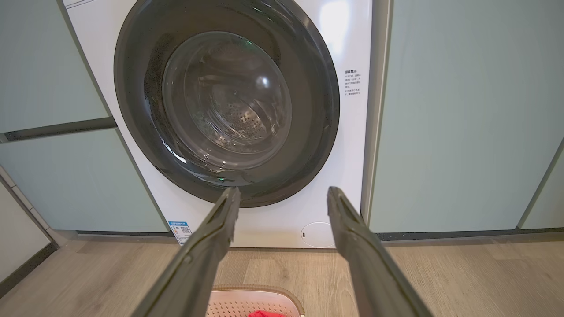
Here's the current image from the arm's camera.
Of the two, the surface at 204,119 and the surface at 124,31, the farther is the surface at 204,119.
The distance from the camera to the surface at 254,57 is 44 cm.
The distance from the surface at 254,57 to the surface at 494,97 is 50 cm.
